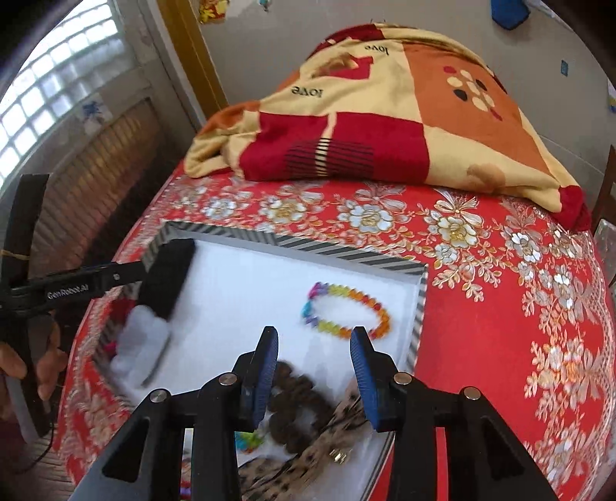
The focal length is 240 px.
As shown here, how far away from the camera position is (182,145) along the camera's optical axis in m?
0.547

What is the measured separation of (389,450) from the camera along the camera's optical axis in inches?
4.70

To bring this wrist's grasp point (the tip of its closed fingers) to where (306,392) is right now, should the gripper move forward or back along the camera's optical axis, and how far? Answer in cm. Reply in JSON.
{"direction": "forward", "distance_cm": 3.1}

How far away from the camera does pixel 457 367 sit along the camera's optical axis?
6.57 inches

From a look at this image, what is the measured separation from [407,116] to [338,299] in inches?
10.84

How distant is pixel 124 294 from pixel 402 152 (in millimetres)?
399

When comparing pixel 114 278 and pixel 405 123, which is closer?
pixel 114 278

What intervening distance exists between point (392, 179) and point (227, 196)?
24.6 cm

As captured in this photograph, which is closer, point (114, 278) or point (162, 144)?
point (114, 278)

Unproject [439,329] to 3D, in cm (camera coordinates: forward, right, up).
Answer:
(18.8, 11.7, -5.1)

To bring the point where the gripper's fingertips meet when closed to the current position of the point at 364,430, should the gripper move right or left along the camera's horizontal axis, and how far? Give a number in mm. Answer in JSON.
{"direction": "right", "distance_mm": 39}

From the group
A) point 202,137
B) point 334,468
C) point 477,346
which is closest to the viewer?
point 334,468

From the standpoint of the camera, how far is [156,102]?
1.325 ft

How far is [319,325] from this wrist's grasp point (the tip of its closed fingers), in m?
0.078

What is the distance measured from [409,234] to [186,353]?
27.5 cm

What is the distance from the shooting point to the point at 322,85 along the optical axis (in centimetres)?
30.9

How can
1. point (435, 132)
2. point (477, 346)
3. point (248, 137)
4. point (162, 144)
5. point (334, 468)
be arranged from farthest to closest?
point (162, 144)
point (248, 137)
point (435, 132)
point (477, 346)
point (334, 468)

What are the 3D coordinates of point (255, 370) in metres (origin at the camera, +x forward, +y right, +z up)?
(0.086, -0.021, -0.038)

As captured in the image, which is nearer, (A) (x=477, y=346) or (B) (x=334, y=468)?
(B) (x=334, y=468)

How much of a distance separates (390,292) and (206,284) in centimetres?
20.0

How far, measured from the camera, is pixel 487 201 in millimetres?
253

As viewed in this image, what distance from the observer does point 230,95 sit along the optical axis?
0.577 meters

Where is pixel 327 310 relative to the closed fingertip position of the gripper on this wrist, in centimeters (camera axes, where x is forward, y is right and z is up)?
(8.7, 1.5, 0.3)

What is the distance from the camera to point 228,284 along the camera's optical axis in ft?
0.824

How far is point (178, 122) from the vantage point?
1.645 ft

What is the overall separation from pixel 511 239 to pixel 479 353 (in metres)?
0.159

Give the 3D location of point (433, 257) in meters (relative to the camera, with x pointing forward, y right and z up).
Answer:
(0.227, 0.130, 0.017)
